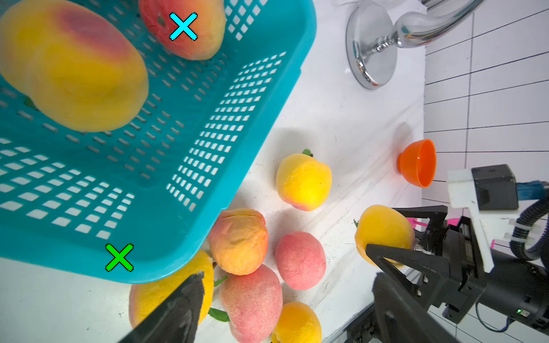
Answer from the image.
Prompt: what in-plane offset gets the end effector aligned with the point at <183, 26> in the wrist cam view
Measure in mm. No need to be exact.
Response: Left: 83 millimetres; up: 117 millimetres.

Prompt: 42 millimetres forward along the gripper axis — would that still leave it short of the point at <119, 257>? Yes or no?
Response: No.

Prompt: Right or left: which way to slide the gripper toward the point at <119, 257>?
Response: Left.

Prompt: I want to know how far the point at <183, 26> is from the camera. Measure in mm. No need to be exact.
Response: About 160 millimetres.

